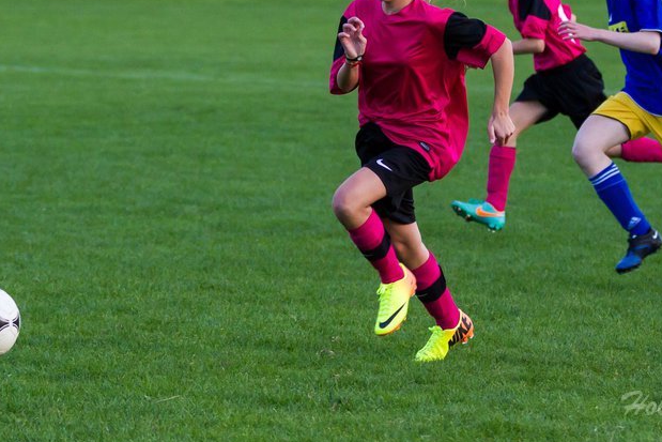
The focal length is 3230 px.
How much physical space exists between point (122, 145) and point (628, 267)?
30.3 feet

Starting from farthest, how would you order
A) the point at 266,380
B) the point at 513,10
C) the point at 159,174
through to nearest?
the point at 159,174 > the point at 513,10 > the point at 266,380

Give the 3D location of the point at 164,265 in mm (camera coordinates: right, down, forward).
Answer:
(-800, 215, 15496)

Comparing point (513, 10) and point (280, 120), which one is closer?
point (513, 10)

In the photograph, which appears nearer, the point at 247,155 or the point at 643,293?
the point at 643,293

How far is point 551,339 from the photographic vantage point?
12.6 metres

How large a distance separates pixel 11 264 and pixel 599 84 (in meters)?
4.17

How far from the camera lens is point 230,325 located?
13.1 meters

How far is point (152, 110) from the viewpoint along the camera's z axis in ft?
90.8

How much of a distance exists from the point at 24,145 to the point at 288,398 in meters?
13.0

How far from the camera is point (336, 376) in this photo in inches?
454

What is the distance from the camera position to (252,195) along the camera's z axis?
19.6 metres

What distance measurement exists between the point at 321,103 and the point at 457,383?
685 inches

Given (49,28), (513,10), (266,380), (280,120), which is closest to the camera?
(266,380)

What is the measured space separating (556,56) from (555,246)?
1.76 meters

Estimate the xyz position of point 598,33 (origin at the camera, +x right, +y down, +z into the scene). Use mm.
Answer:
(1147, -803, 13825)

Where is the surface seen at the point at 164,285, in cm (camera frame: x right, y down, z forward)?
(-76, 29, 1464)

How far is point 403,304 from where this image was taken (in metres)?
12.6

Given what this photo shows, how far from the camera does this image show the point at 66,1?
5555 cm

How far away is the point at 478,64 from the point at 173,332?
1796 mm

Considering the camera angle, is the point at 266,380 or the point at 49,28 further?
the point at 49,28

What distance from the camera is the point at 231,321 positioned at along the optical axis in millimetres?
13245

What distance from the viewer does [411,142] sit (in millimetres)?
12386
